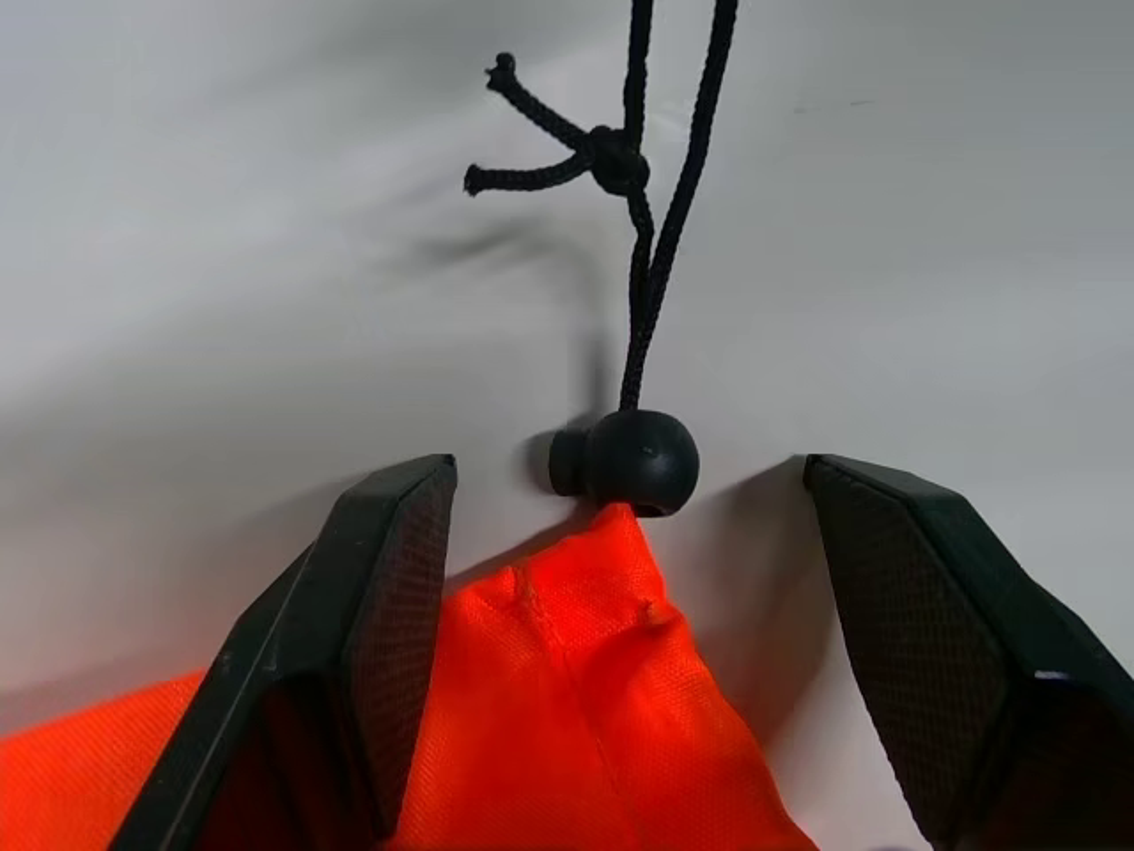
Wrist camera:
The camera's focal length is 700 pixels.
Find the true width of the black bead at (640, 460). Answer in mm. 13 millimetres
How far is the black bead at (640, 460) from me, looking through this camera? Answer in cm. 9.2 centimetres
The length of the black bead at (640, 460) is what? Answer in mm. 21 millimetres
